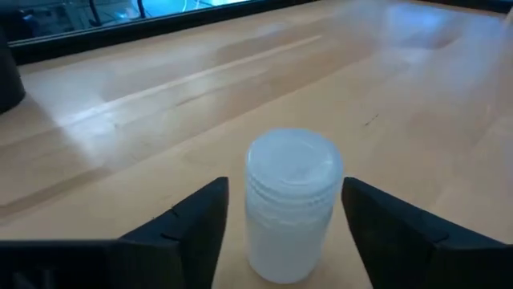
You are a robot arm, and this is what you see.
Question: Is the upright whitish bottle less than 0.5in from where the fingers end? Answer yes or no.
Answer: no

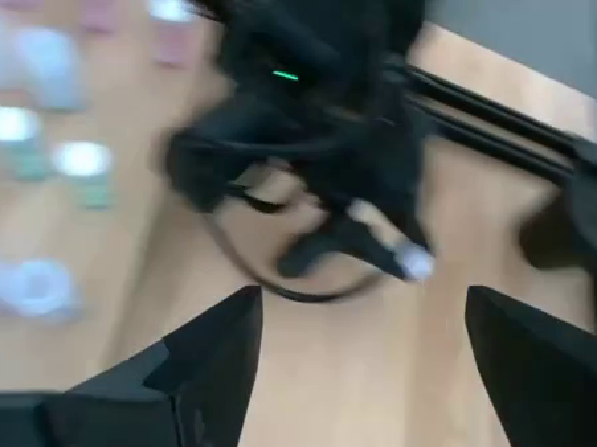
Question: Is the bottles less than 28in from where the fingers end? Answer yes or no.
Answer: yes

